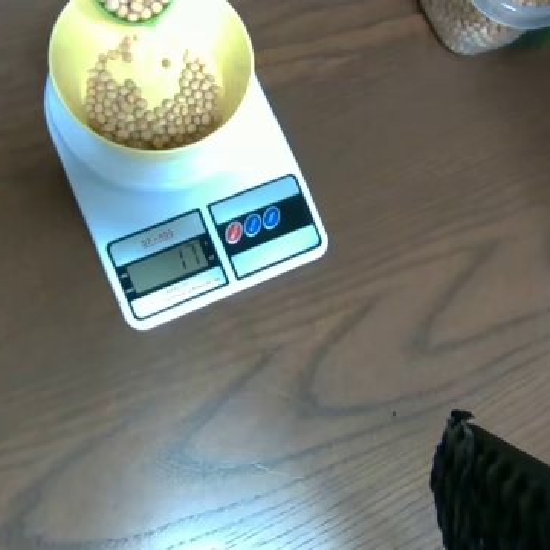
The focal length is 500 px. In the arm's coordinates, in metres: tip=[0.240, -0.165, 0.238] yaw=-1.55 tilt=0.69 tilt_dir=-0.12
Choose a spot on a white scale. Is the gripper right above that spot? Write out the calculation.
White scale: at (196, 239)
Spot straight below the gripper: (164, 404)
Error right in the image ≈ 0.017 m
Error up in the image ≈ 0.109 m
Image right, in the arm's axes = (cos(yaw), sin(yaw)) = (cos(-1.55), sin(-1.55)) = (0.021, -1.000)
Image up, in the arm's axes = (-sin(yaw), cos(yaw)) = (1.000, 0.021)
Move = error right · image right + error up · image up = 0.017 · (0.021, -1.000) + 0.109 · (1.000, 0.021) = (0.109, -0.015) m
Target = tip + move = (0.240, -0.165) + (0.109, -0.015) = (0.349, -0.180) m
Length of the move = √(0.109² + (-0.015)²) = 0.110 m
Lined up (within 0.02 m)? 0.110 ≥ 0.02, so no
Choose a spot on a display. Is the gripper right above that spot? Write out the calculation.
Display: at (159, 269)
Spot straight below the gripper: (164, 404)
Error right in the image ≈ -0.006 m
Error up in the image ≈ 0.087 m
Image right, in the arm's axes = (cos(yaw), sin(yaw)) = (cos(-1.55), sin(-1.55)) = (0.021, -1.000)
Image up, in the arm's axes = (-sin(yaw), cos(yaw)) = (1.000, 0.021)
Move = error right · image right + error up · image up = -0.006 · (0.021, -1.000) + 0.087 · (1.000, 0.021) = (0.087, 0.008) m
Target = tip + move = (0.240, -0.165) + (0.087, 0.008) = (0.327, -0.157) m
Length of the move = √(0.087² + 0.008²) = 0.087 m
Lined up (within 0.02 m)? 0.087 ≥ 0.02, so no
